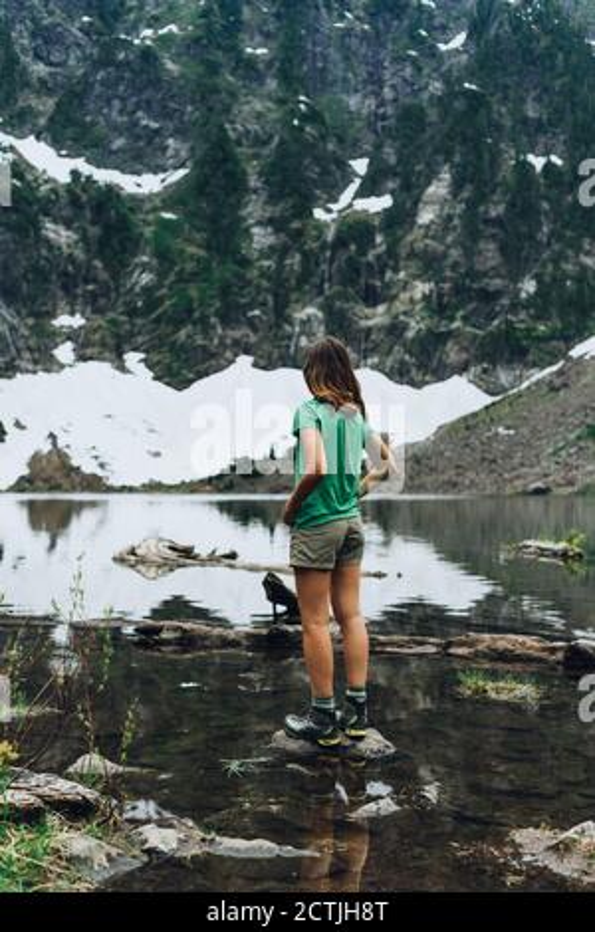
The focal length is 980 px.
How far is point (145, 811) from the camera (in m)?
6.223
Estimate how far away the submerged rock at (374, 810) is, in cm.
630.1
